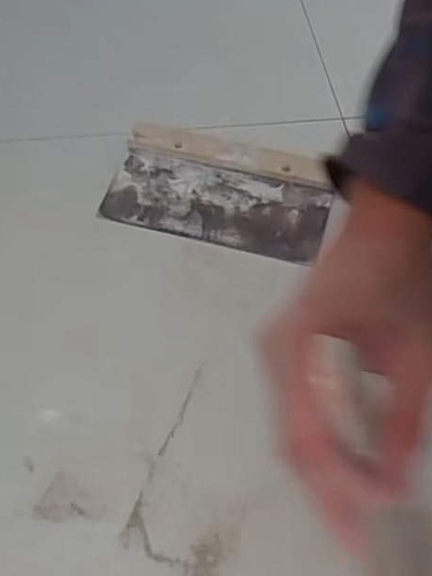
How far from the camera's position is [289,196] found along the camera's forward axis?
522mm

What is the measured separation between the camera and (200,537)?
373 millimetres

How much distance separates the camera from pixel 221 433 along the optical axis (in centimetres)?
40.3

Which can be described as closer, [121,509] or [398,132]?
[398,132]

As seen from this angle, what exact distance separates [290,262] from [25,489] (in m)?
0.26

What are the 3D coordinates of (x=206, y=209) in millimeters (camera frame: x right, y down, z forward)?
(-8, -71, 518)

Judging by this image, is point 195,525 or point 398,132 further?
point 195,525

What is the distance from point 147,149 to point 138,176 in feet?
0.10

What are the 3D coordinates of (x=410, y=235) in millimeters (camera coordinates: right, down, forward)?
(88, -24, 253)

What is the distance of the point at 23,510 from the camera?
38.6 centimetres

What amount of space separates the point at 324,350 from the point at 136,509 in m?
0.22

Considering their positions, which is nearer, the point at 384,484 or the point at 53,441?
the point at 384,484

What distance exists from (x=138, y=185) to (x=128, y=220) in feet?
0.13

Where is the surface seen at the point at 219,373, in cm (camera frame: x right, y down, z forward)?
(0.3, 6.1, 42.2)

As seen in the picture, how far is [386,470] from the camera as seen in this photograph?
9.75 inches

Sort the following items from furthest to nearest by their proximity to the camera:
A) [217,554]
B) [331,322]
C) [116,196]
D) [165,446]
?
[116,196]
[165,446]
[217,554]
[331,322]

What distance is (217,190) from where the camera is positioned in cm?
52.6

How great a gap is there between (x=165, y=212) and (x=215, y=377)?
16.8 cm

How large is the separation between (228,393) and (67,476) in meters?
0.12

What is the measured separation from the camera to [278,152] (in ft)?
1.74

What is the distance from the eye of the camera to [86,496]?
0.39 meters

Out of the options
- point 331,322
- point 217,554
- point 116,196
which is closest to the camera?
point 331,322

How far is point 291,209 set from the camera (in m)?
0.51
